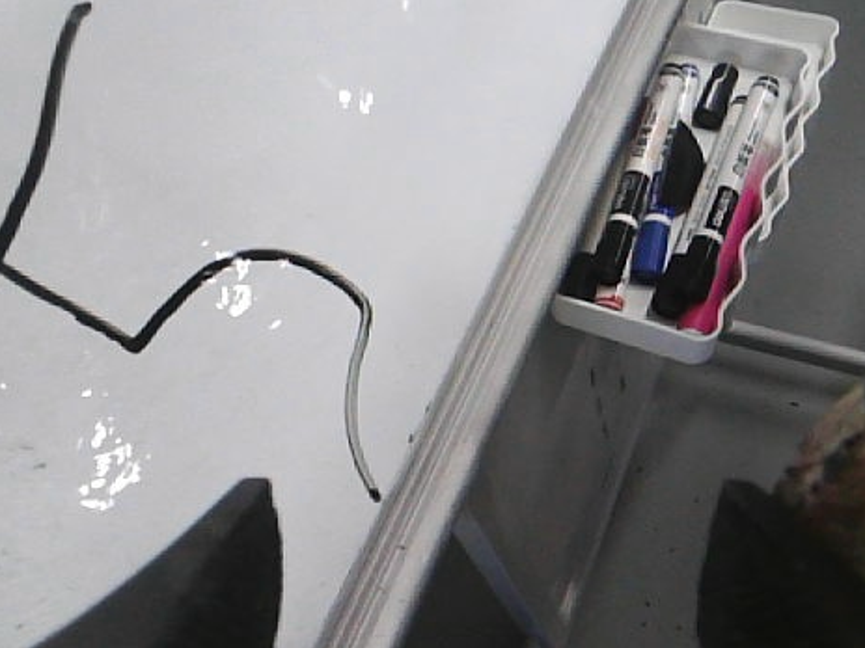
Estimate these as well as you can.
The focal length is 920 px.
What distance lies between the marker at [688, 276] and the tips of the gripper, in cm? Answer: 35.3 cm
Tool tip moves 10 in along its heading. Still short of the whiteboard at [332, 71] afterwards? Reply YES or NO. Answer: NO
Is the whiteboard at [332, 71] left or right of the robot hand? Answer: left
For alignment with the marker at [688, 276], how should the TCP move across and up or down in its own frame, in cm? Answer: 10.0 cm right, 8.2 cm down
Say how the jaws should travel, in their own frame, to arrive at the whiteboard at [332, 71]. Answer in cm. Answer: 4.3 cm left, 3.8 cm up, 16.2 cm forward
